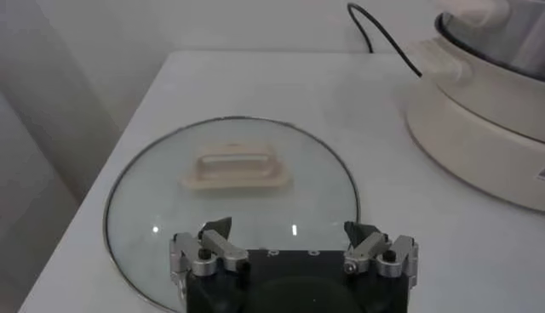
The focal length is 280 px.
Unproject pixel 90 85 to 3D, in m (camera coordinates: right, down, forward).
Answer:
(-0.438, -0.173, 0.662)

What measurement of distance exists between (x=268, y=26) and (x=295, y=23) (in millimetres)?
60

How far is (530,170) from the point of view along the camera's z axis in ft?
1.006

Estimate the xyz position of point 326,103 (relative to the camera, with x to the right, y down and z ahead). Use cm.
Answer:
(9.3, -9.6, 49.6)

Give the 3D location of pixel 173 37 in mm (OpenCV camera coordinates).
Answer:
(-219, -261, 607)

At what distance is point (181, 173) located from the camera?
346mm

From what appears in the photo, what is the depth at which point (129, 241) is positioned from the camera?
27.6 centimetres

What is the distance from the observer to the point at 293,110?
473 mm

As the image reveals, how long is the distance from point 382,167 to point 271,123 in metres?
0.173

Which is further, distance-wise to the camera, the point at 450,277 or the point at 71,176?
the point at 71,176

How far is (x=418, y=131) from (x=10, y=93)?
88.7 cm

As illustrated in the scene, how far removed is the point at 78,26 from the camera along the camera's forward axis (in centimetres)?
57.7

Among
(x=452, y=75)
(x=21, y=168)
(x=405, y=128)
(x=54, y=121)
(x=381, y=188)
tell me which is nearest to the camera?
(x=452, y=75)

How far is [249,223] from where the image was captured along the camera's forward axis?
0.302 meters

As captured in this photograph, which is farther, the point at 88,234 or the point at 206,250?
the point at 88,234

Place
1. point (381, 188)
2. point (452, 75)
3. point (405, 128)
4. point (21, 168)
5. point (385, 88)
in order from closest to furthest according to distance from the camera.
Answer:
1. point (452, 75)
2. point (381, 188)
3. point (405, 128)
4. point (385, 88)
5. point (21, 168)

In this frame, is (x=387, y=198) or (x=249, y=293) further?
(x=387, y=198)

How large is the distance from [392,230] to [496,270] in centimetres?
10.4

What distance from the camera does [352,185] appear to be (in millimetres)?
349

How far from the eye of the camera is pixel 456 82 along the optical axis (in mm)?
321

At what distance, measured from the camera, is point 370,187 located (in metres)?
0.356

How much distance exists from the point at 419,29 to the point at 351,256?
0.656 meters

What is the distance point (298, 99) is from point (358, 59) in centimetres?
23.8
